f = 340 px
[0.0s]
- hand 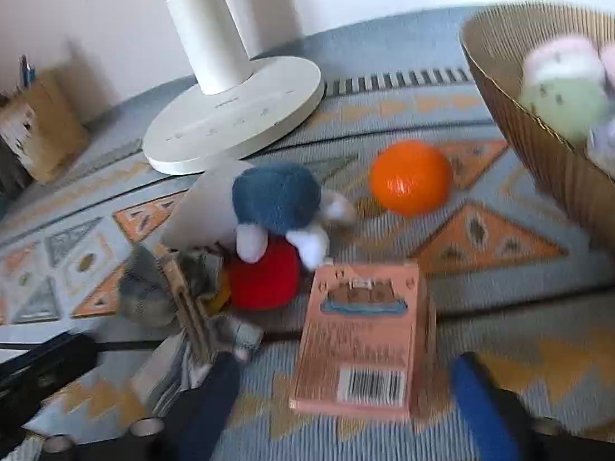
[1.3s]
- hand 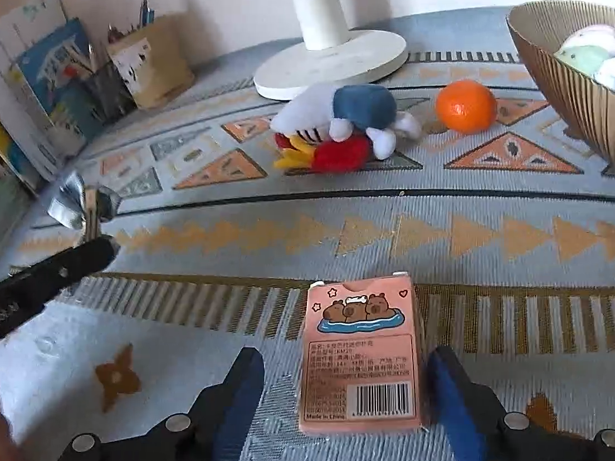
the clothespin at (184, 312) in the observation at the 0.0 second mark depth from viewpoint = 5 inches
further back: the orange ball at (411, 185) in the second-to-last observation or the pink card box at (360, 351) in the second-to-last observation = The orange ball
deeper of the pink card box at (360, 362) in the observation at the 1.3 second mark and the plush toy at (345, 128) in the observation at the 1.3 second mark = The plush toy
